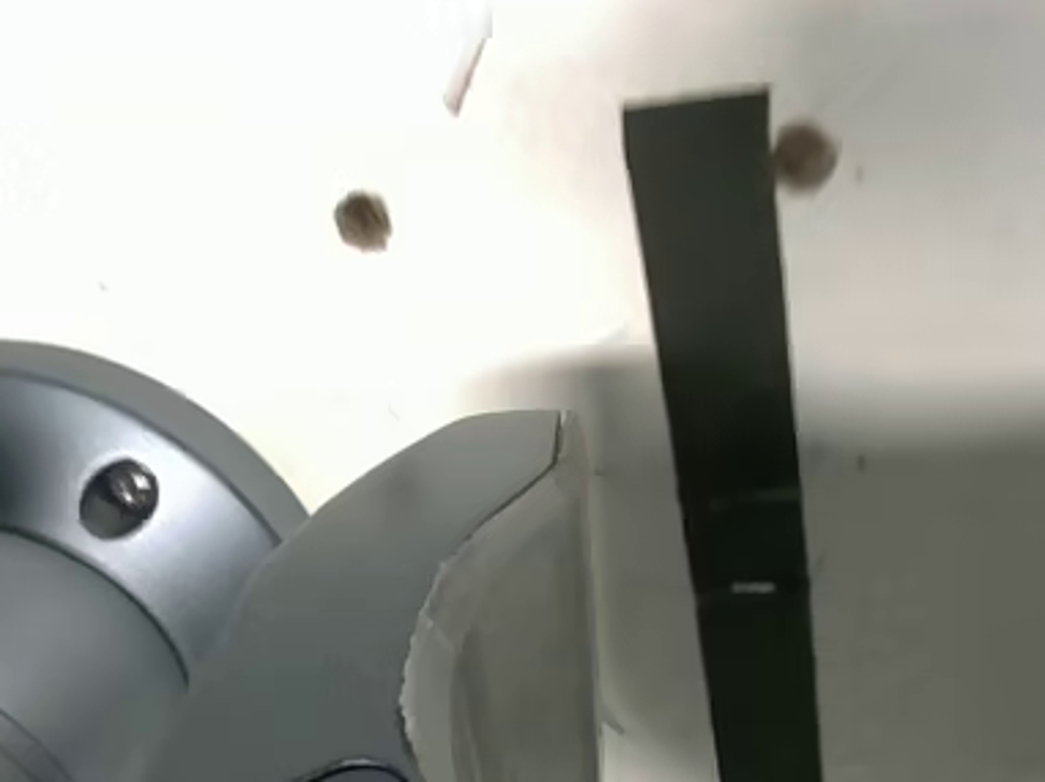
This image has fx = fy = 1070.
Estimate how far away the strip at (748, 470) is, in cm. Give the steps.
Actual size ≈ 2.0 cm
Opposite edges: (676, 477), (798, 466)
Size in the image = √((798 - 676)² + (477 - 466)²) = 122 px
Distance from the camera = focal length · actual size / size in the image = 1070 · 2.0 / 122 = 17.5 cm
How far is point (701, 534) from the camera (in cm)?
18.0
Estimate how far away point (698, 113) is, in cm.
14.3
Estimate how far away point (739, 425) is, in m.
0.167
